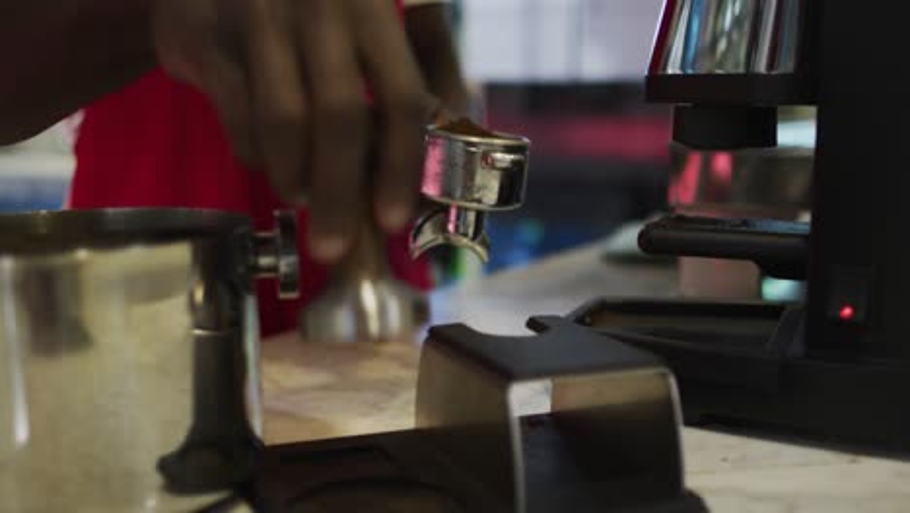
closest between the surface at x=411, y=113 and the surface at x=706, y=311: surface at x=411, y=113
distance camera to the coffee grounds (m): 0.93
measured depth of the surface at x=362, y=10 (m): 0.91
the surface at x=242, y=430 z distance from camera (m): 0.89
direct distance the surface at x=362, y=10–the coffee grounds located at x=465, y=129 (m): 0.10
